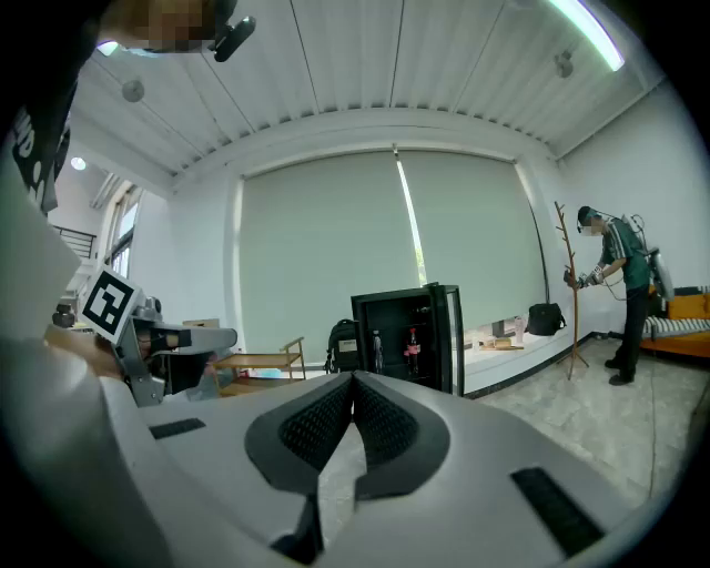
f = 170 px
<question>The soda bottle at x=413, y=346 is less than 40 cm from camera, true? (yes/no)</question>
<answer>No.</answer>
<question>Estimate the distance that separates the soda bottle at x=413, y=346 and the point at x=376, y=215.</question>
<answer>About 114 cm.</answer>
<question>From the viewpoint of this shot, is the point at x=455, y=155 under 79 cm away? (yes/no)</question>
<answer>No.</answer>
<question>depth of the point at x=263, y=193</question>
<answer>About 148 cm.</answer>
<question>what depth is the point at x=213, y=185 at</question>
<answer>About 131 cm.</answer>
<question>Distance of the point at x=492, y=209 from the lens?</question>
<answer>About 141 cm.</answer>
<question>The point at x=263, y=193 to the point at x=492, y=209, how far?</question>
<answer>About 242 cm.</answer>
